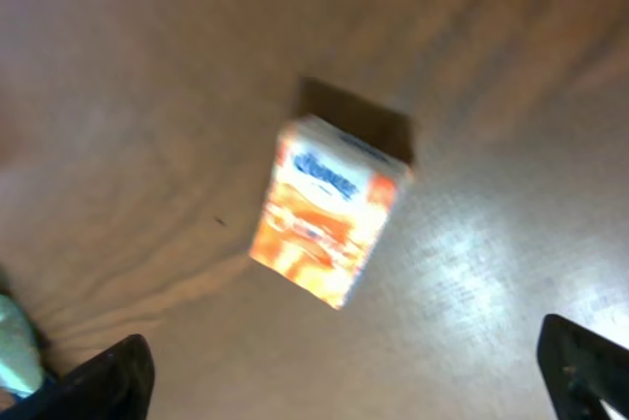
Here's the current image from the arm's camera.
[request] How far must the jaws travel forward to reach the level of the orange box located at (327, 211) (centimeters)? Number only.
[reply] 8.0
[request] What is the two-direction offset between the gripper axis and the orange box located at (327, 211) (centimeters)? Number only. Use signs: + is right and down.
[reply] [-0.3, -0.4]
